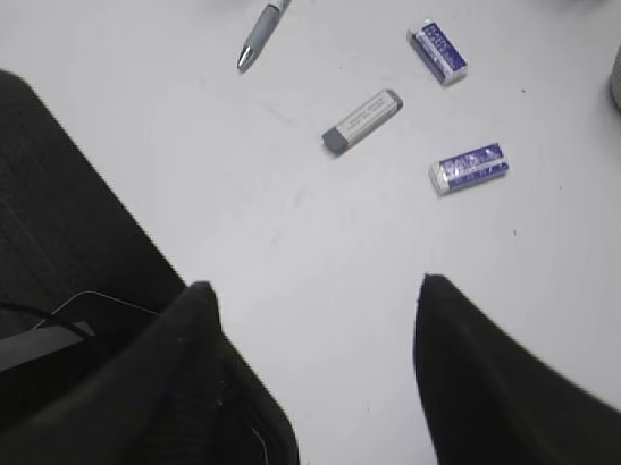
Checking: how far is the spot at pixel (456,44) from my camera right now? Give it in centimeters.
The camera is 39.7 centimeters from the spot at pixel (456,44).
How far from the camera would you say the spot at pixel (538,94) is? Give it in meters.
0.382 meters or so.
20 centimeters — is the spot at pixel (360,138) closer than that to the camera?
No
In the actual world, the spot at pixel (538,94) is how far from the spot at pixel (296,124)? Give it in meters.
I get 0.170 meters.
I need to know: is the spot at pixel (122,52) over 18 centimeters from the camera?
Yes
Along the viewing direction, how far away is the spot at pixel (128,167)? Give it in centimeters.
That's 38.6 centimeters.
